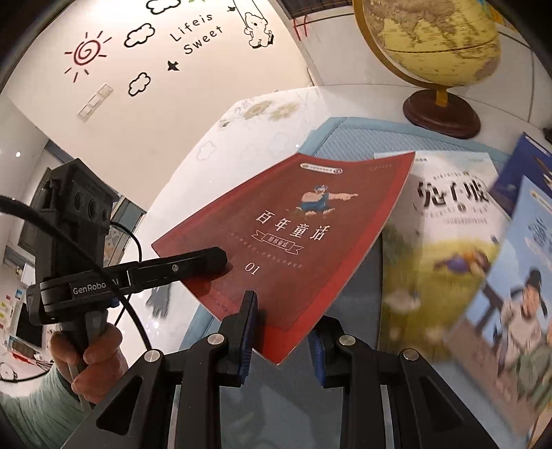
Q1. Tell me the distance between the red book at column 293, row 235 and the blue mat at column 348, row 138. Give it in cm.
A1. 19.5 centimetres

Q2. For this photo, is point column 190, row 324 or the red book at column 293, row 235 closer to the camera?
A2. the red book at column 293, row 235

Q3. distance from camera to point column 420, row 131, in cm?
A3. 21.0 centimetres

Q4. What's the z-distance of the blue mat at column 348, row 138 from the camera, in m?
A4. 0.261 metres

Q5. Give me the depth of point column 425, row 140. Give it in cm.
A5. 20.0 centimetres

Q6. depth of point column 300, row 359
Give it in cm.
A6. 17.0 centimetres

